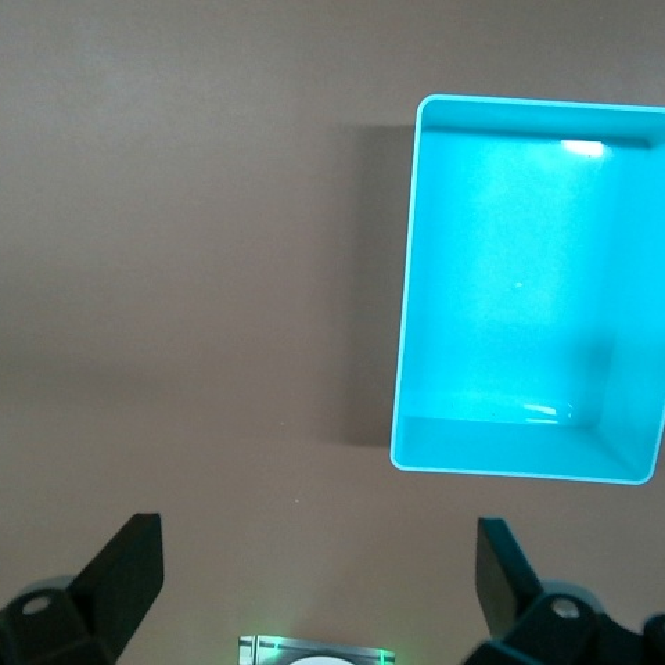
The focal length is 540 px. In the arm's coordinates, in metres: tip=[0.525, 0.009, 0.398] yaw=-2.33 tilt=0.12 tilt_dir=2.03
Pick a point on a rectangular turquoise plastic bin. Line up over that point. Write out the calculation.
Rectangular turquoise plastic bin: at (557, 220)
Where the gripper would land: (361, 303)
Error right in the image ≈ 0.194 m
Error up in the image ≈ 0.082 m
Image right, in the arm's axes = (cos(yaw), sin(yaw)) = (cos(-2.33), sin(-2.33)) = (-0.688, -0.725)
Image up, in the arm's axes = (-sin(yaw), cos(yaw)) = (0.725, -0.688)
Move = error right × image right + error up × image up = 0.194 × (-0.688, -0.725) + 0.082 × (0.725, -0.688) = (-0.074, -0.197) m
Target = tip + move = (0.525, 0.009) + (-0.074, -0.197) = (0.451, -0.188) m
Length of the move = √((-0.074)² + (-0.197)²) = 0.210 m
Lined up before the move (within 0.02 m)? 0.210 ≥ 0.02, so no
